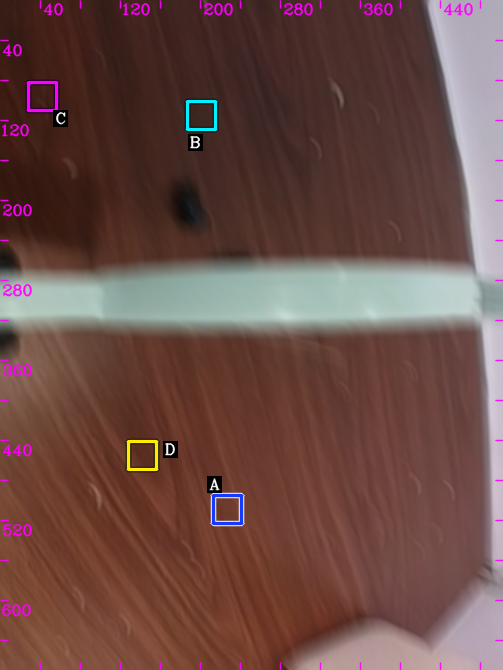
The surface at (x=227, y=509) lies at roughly 40.1 cm from the camera.
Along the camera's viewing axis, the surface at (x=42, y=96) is 27.1 cm out.
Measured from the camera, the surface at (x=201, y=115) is 33.7 cm away.
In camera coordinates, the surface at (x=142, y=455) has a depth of 35.0 cm.
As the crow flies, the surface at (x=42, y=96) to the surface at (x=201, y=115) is 11.0 cm.
